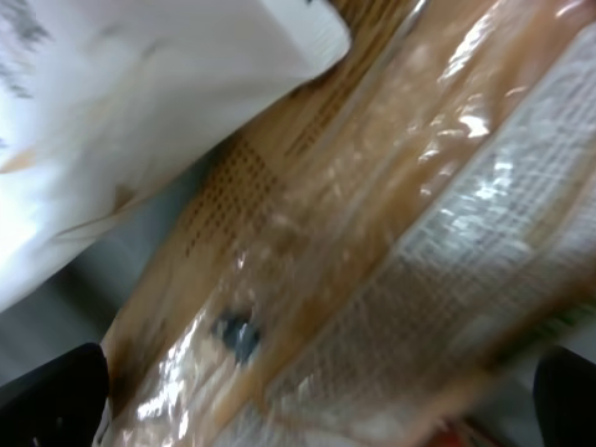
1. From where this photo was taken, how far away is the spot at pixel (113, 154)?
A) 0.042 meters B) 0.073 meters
B)
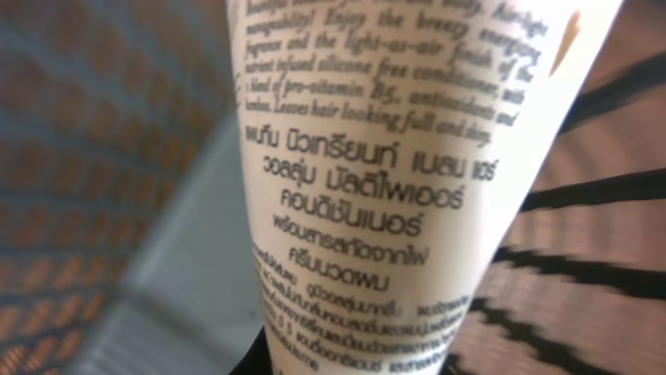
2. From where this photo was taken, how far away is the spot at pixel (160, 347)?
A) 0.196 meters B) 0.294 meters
B)
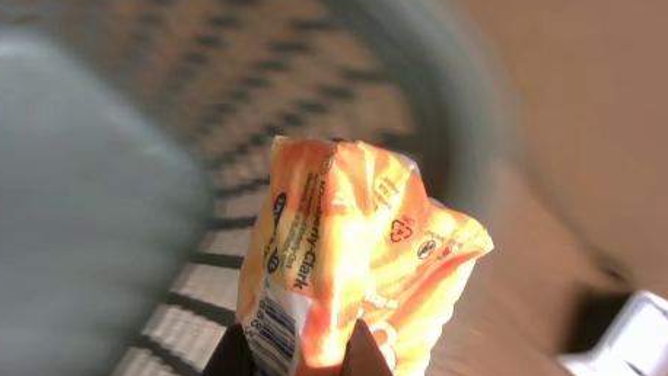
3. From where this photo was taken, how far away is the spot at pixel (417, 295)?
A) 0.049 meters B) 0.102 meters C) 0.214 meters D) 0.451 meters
B)
